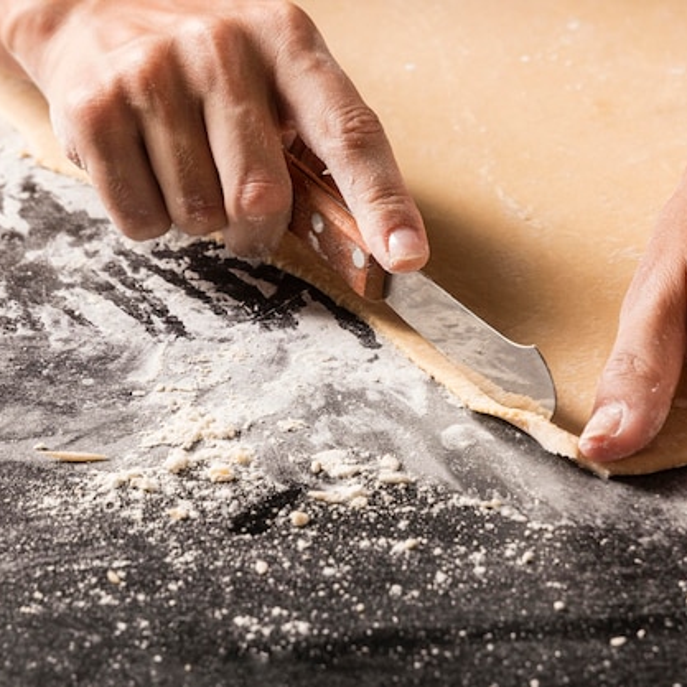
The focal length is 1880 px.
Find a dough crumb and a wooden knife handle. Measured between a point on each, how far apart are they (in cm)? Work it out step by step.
Dough crumb: pixel (73, 457), depth: about 48.6 cm
Wooden knife handle: pixel (330, 223), depth: about 51.9 cm
Difference in the image plane: about 8.9 cm
Depth difference = 51.9 - 48.6 = 3.3 cm
Straight-line distance = sqrt(difference in the image plane^2 + depth difference^2) = sqrt(8.9^2 + 3.3^2) = 9.5 cm
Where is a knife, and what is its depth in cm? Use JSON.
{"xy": [414, 294], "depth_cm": 50.8}
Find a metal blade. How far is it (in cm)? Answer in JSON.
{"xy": [472, 341], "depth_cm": 50.0}
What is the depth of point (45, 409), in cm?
50.5
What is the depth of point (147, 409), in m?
0.502
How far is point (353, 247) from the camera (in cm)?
51.1
